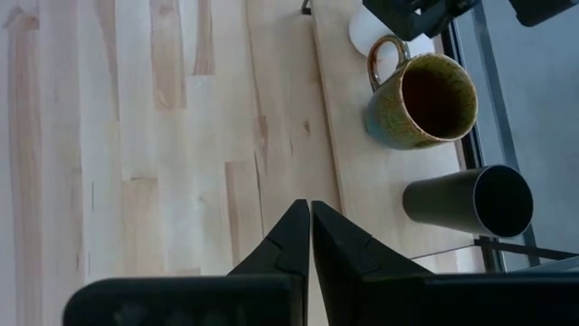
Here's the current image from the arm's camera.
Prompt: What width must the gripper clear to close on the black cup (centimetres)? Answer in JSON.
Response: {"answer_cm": 6.4}

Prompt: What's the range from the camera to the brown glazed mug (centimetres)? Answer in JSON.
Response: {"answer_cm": 38.4}

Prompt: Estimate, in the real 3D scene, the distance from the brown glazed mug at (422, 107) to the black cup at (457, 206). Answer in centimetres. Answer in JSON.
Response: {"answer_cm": 14.0}

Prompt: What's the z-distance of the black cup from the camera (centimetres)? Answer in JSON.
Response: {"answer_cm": 31.1}

